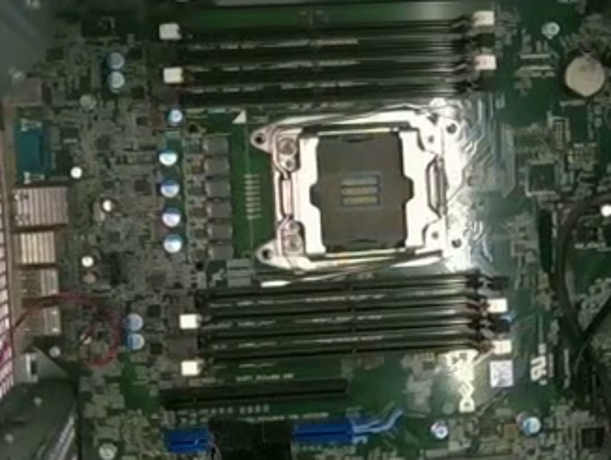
Pixel column 503, row 4 and pixel column 36, row 188: which is further from the camera? Answer in JSON.
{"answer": "pixel column 503, row 4"}
distance from camera to the silver CPU socket at column 360, row 186? In m, please. Answer in JSON.
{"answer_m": 0.366}
Distance of the motherboard at column 113, row 139 from the lens? In m, please. Answer in JSON.
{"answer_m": 0.350}
Camera distance of pixel column 531, row 94? In m, please. Answer in JSON.
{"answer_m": 0.379}
How far away does pixel column 574, row 231 sit from the point where this was shot? In m, please. Answer in JSON.
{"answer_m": 0.383}
Please compute the straight-line distance between the motherboard at column 113, row 139 and the silver CPU socket at column 360, row 186. In m, please. Answer in JSON.
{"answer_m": 0.123}
For this image, determine the depth of pixel column 561, row 230. In m, please. Answer in JSON.
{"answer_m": 0.379}
What is the true 3D distance from pixel column 458, row 51 to pixel column 561, row 230? In m, please. Answer in JSON.
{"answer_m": 0.101}
